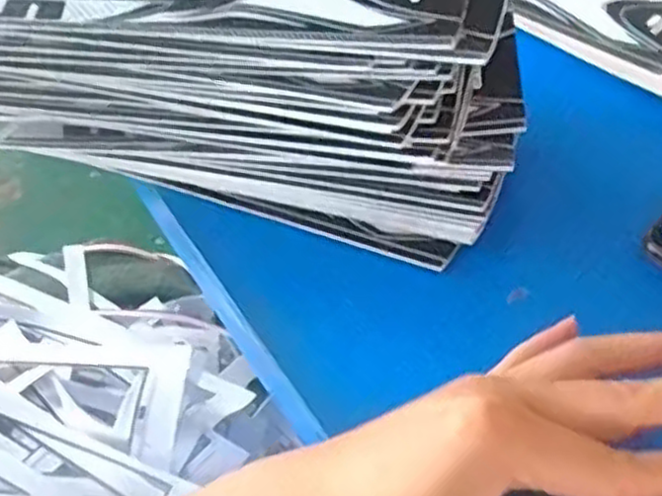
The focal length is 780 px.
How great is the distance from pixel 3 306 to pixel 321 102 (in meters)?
0.531

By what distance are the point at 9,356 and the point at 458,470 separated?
1.865 feet

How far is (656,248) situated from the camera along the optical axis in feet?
1.143

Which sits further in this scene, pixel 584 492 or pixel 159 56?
pixel 159 56

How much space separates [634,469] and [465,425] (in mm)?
54

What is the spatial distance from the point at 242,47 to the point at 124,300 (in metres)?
0.600

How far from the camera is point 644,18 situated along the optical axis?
458mm

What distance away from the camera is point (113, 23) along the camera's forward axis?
0.358m

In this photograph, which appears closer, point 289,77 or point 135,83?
point 289,77

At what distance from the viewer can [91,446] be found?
634mm

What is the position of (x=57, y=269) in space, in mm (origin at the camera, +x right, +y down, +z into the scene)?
(-313, 24, 905)

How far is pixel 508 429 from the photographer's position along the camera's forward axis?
0.770 ft

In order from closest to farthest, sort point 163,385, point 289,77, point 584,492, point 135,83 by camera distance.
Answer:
point 584,492, point 289,77, point 135,83, point 163,385

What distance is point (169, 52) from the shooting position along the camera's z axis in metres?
0.347

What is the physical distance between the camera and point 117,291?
89.1cm

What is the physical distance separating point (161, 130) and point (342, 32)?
114 millimetres

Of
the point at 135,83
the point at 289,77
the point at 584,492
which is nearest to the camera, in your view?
the point at 584,492

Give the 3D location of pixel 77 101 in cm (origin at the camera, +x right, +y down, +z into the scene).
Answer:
(-12.4, -7.2, 38.5)

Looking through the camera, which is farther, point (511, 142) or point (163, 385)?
point (163, 385)

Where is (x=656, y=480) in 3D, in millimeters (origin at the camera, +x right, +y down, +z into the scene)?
(100, 71, 235)

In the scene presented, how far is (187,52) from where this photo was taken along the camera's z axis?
34.6cm

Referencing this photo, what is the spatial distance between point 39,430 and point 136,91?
15.05 inches

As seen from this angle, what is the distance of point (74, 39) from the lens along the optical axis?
364 millimetres
